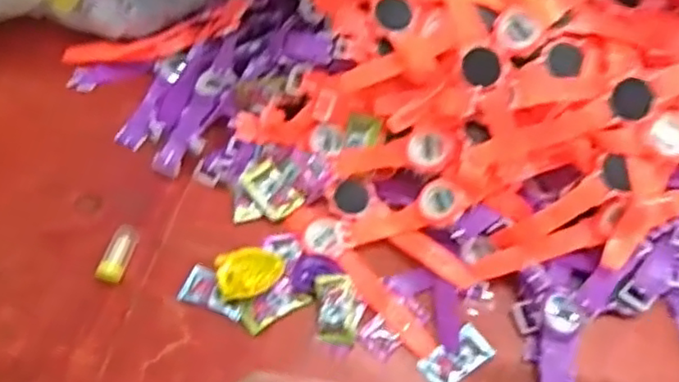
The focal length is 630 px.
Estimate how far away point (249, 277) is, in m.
0.493
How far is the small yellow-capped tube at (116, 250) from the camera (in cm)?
51.5
